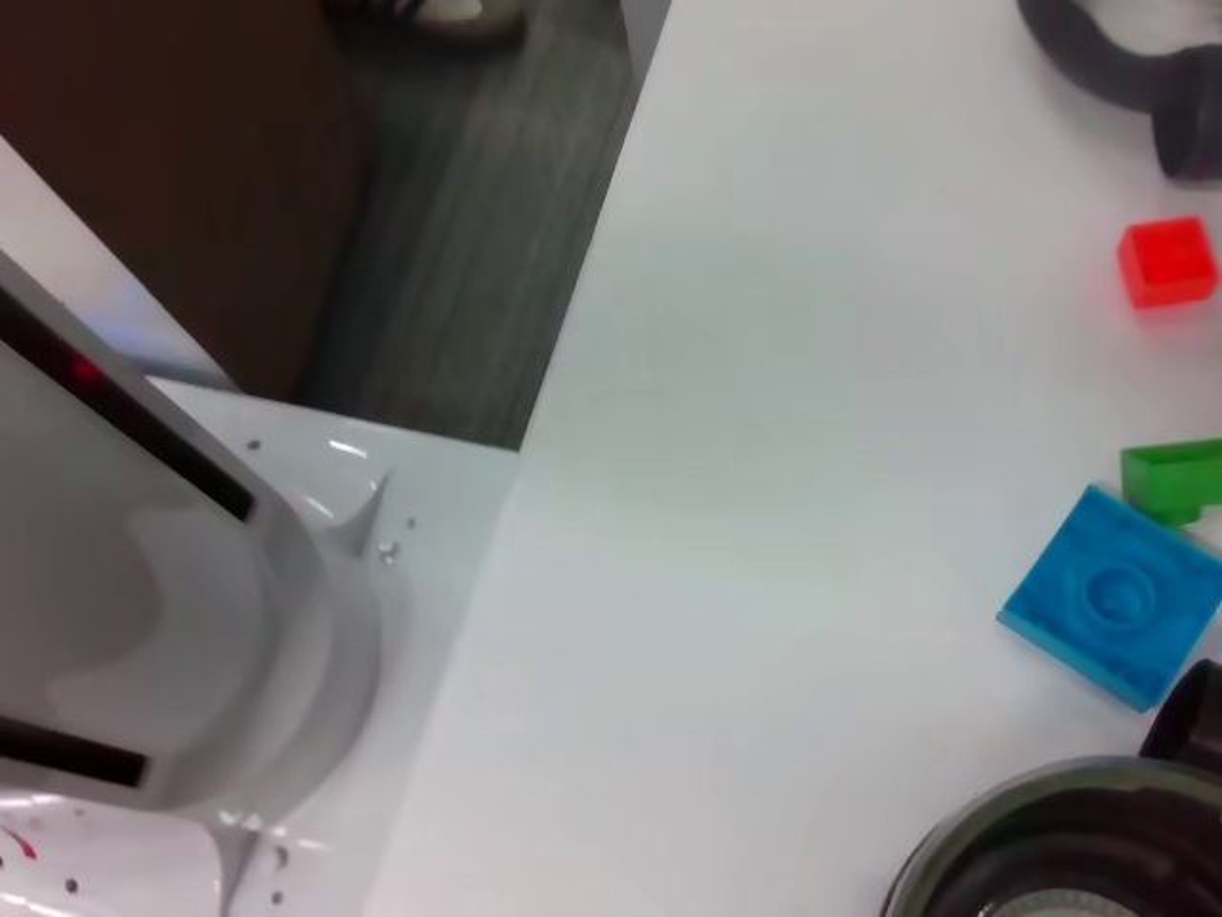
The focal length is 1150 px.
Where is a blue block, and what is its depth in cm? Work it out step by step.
Location: (1117, 597)
Opposite edges: (1074, 667), (1163, 528)
Span in pixels = √((1163 - 1074)² + (667 - 528)²) = 165 px
Actual span ≈ 3.2 cm
Distance from the camera = focal length × actual span / span in pixels = 1150 × 3.2 / 165 = 22.3 cm
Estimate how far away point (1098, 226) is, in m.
0.266
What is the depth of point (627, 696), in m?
0.238
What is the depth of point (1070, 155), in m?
0.274
